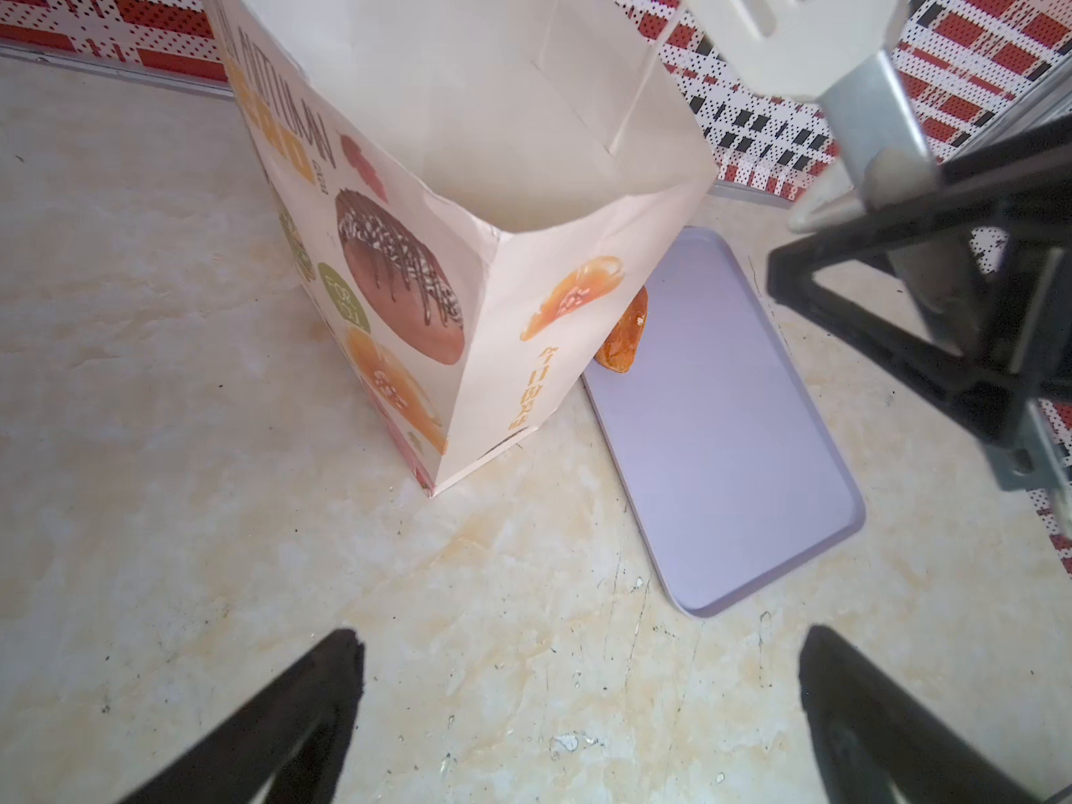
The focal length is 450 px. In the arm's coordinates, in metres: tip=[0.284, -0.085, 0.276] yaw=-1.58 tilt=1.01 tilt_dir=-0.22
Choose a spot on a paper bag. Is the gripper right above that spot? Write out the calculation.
Paper bag: pixel (415, 293)
Going straight down, the gripper lands at: (456, 665)
Gap right in the picture: about -0.051 m
Gap up in the picture: about 0.118 m
Picture right, in the arm's axes = (cos(yaw), sin(yaw)) = (cos(-1.58), sin(-1.58)) = (-0.009, -1.000)
Picture up, in the arm's axes = (-sin(yaw), cos(yaw)) = (1.000, -0.009)
Move = gap right * picture right + gap up * picture up = -0.051 * (-0.009, -1.000) + 0.118 * (1.000, -0.009) = (0.118, 0.050) m
Goal = tip + move = (0.284, -0.085) + (0.118, 0.050) = (0.402, -0.035) m
Distance to move = sqrt(0.118^2 + 0.050^2) = 0.128 m
Lined up (within 0.02 m)? 0.128 >= 0.02, so no
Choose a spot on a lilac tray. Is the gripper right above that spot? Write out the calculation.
Lilac tray: pixel (730, 447)
Going straight down, the gripper lands at: (456, 665)
Gap right in the picture: about 0.253 m
Gap up in the picture: about 0.184 m
Picture right, in the arm's axes = (cos(yaw), sin(yaw)) = (cos(-1.58), sin(-1.58)) = (-0.009, -1.000)
Picture up, in the arm's axes = (-sin(yaw), cos(yaw)) = (1.000, -0.009)
Move = gap right * picture right + gap up * picture up = 0.253 * (-0.009, -1.000) + 0.184 * (1.000, -0.009) = (0.182, -0.255) m
Goal = tip + move = (0.284, -0.085) + (0.182, -0.255) = (0.466, -0.340) m
Distance to move = sqrt(0.182^2 + (-0.255)^2) = 0.313 m
Lined up (within 0.02 m)? 0.313 >= 0.02, so no
